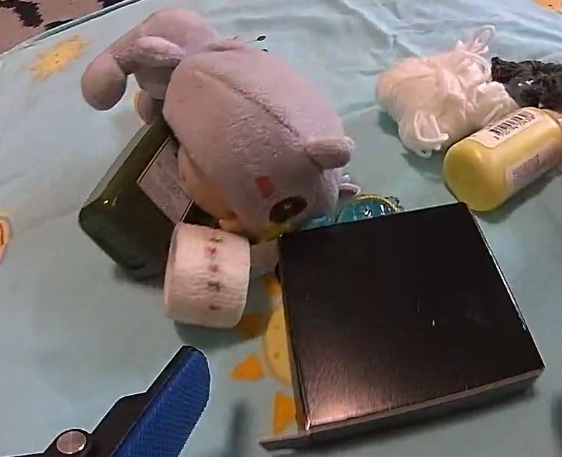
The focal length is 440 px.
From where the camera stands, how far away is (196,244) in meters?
0.141

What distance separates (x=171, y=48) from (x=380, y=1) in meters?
0.210

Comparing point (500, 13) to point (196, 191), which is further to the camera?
point (500, 13)

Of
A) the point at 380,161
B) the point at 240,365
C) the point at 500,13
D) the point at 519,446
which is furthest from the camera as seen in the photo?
the point at 500,13

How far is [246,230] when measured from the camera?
0.150 metres

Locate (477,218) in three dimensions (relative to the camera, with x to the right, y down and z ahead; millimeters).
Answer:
(79, -4, 164)

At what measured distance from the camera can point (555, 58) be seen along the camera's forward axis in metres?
0.223

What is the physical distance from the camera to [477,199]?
16.2cm

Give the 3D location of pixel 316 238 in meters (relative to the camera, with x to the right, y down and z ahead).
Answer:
(0.012, 0.003, 0.150)

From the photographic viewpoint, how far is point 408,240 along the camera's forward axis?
14.2 centimetres

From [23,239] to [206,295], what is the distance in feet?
0.430

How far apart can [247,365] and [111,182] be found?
0.272 feet

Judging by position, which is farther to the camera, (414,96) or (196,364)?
(414,96)

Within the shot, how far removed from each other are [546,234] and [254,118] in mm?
120

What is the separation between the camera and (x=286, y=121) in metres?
0.131

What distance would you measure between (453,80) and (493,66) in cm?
4.4

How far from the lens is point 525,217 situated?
159mm

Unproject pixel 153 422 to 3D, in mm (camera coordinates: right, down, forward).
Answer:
(-30, 41, 88)

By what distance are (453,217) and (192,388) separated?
10.2 cm

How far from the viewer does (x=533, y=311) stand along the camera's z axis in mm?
134

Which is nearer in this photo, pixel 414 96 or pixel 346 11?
pixel 414 96

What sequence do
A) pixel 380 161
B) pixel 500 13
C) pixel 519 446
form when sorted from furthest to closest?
1. pixel 500 13
2. pixel 380 161
3. pixel 519 446

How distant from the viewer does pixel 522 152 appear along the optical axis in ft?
0.506
